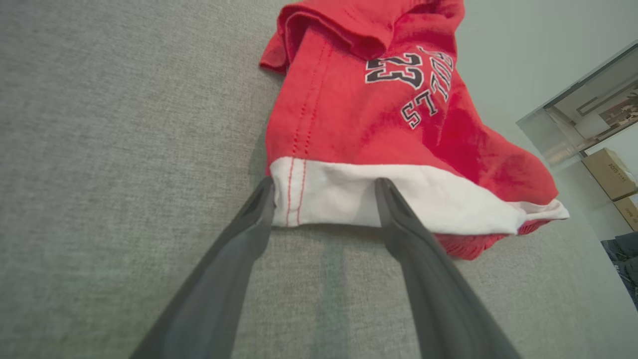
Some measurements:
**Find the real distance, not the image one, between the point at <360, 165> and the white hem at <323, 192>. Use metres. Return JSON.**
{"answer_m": 0.02}

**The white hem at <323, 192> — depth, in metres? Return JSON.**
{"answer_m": 0.10}

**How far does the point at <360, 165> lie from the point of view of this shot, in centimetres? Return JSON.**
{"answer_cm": 10}

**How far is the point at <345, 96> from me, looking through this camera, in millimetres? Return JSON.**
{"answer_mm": 115}

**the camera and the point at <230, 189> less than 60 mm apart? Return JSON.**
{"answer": false}

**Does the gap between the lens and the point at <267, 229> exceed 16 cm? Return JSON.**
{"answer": false}

